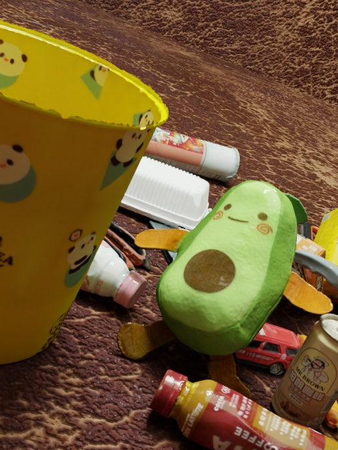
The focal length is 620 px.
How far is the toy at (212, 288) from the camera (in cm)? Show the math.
Edge pixels: (122, 352), (300, 202)
Physical span across the line of sight ≈ 24.4 cm
Span in pixels = √((300 − 122)² + (352 − 202)²) = 233 px
Depth = focal length × physical span / span in pixels = 620 × 24.4 / 233 = 64.9 cm
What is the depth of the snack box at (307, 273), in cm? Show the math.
Edge pixels: (311, 239), (326, 312)
Physical span across the line of sight ≈ 10.1 cm
Span in pixels = √((326 − 311)² + (312 − 239)²) = 75 px
Depth = focal length × physical span / span in pixels = 620 × 10.1 / 75 = 83.5 cm
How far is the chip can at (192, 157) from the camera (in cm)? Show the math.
Edge pixels: (148, 143), (238, 167)
Physical span across the line of sight ≈ 17.8 cm
Span in pixels = √((238 − 148)² + (167 − 143)²) = 93 px
Depth = focal length × physical span / span in pixels = 620 × 17.8 / 93 = 118.7 cm
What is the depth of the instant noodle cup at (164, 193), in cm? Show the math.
Edge pixels: (130, 181), (208, 211)
Physical span across the line of sight ≈ 13.2 cm
Span in pixels = √((208 − 130)² + (211 − 181)²) = 84 px
Depth = focal length × physical span / span in pixels = 620 × 13.2 / 84 = 97.4 cm
